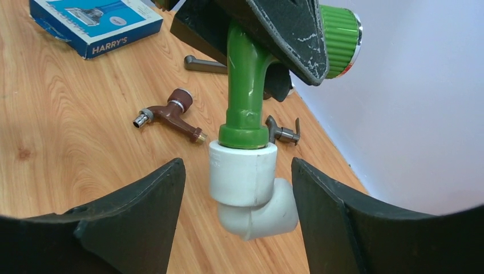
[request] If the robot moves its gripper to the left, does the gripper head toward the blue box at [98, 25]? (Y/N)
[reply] Y
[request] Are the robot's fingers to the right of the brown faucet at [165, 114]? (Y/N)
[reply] Y
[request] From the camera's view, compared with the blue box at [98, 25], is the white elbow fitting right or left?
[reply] right
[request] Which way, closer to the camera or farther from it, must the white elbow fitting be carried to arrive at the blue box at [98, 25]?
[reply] farther
